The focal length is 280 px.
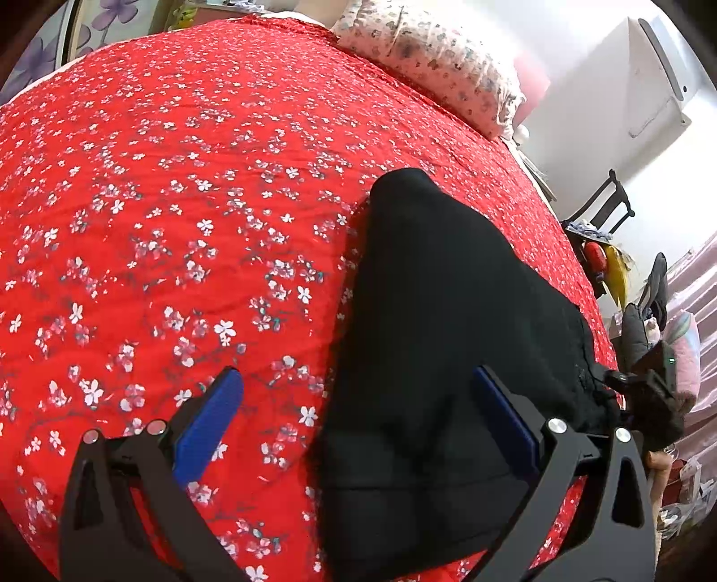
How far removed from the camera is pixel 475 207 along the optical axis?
1.212 feet

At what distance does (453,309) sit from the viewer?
0.136m

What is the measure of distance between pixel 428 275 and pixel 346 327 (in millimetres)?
54

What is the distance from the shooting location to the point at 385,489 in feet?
0.305

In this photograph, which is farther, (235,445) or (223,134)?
(223,134)

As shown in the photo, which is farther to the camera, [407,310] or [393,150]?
[393,150]

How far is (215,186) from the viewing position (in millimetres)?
159

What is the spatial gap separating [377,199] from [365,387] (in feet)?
0.427

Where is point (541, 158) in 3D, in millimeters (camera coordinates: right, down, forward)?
(1335, -978, 1493)

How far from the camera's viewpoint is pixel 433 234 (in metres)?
0.153

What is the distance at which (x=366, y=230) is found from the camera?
21.3cm

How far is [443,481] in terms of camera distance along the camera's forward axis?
99 mm

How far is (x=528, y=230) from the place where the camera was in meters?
0.485

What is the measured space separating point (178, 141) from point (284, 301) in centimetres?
16.5

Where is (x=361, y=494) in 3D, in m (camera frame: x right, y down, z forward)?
(0.002, 0.082, 0.090)

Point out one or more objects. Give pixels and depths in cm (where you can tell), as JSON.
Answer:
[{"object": "pillow", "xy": [430, 58]}, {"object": "red floral bedspread", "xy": [179, 224], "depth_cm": 13.2}]

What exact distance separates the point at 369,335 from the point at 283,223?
95 mm

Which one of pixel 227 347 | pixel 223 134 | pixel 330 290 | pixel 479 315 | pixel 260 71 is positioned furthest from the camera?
pixel 260 71
